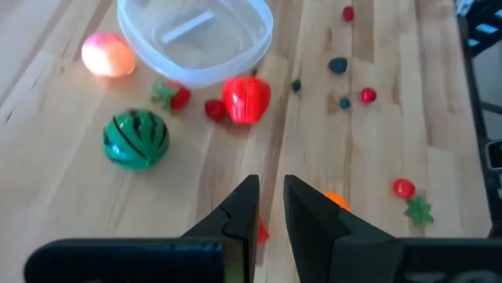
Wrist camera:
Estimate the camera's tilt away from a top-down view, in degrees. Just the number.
24
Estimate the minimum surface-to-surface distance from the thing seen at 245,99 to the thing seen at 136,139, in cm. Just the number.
7.1
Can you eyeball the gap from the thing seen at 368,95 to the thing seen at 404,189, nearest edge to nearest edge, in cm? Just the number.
11.3
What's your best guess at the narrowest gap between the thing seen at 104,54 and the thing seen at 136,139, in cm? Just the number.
6.9
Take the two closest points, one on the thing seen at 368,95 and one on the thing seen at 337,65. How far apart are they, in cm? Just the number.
3.9
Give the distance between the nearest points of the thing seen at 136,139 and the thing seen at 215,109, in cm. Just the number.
5.8
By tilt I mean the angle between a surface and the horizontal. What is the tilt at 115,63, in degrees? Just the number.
56
